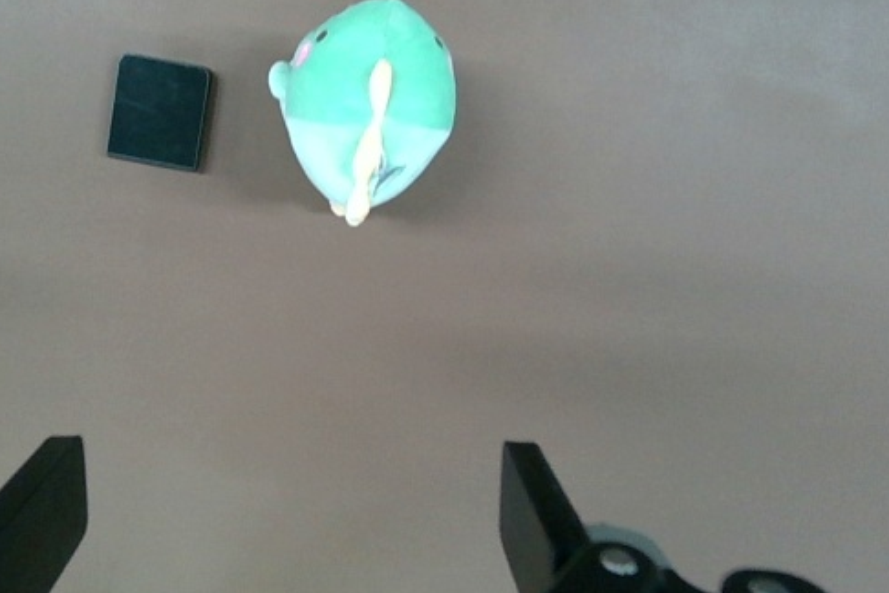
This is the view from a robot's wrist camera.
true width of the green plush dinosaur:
108 mm
